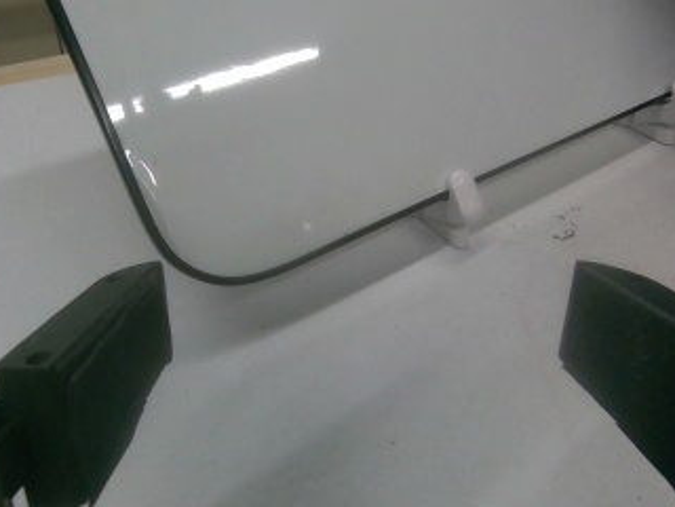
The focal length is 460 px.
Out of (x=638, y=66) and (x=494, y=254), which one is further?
(x=638, y=66)

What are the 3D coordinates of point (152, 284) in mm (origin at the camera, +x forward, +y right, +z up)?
(86, -35, -6)

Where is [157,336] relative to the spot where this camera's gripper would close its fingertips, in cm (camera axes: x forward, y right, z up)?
(-2.6, -4.0, -1.0)

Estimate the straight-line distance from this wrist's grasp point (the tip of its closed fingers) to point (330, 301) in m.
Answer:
0.076

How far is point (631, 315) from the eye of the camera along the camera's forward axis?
7.7 cm

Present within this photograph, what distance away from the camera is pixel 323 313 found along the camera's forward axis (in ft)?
0.601

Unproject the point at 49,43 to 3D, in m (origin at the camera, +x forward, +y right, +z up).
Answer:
(1.106, -0.725, 0.529)

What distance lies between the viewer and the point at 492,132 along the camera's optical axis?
207 mm

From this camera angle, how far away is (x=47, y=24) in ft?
3.547

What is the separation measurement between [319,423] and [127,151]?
10.8 cm

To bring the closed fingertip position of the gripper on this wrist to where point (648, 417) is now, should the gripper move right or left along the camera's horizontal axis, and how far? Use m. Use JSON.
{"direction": "right", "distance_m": 0.044}

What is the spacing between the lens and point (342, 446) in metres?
0.147

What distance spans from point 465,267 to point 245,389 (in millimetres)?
107

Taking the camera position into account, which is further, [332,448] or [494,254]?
[494,254]

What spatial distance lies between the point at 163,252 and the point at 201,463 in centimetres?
6.8

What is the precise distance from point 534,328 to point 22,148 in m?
0.284

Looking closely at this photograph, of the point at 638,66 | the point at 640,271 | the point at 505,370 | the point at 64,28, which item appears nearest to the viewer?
the point at 64,28

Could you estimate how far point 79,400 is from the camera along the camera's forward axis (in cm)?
6.1

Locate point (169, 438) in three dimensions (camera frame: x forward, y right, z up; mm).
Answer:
(146, -55, -60)

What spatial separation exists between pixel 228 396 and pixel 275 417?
18 millimetres

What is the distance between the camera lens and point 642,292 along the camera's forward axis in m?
0.078

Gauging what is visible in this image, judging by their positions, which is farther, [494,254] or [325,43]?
[494,254]

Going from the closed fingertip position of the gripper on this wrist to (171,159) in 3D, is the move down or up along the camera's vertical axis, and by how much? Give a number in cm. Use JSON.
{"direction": "up", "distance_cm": 3.7}

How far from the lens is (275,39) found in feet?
0.528

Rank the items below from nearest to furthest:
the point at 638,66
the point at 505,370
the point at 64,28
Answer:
the point at 64,28 → the point at 505,370 → the point at 638,66

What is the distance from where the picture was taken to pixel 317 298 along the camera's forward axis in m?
0.188

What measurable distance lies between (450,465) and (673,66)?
0.866 ft
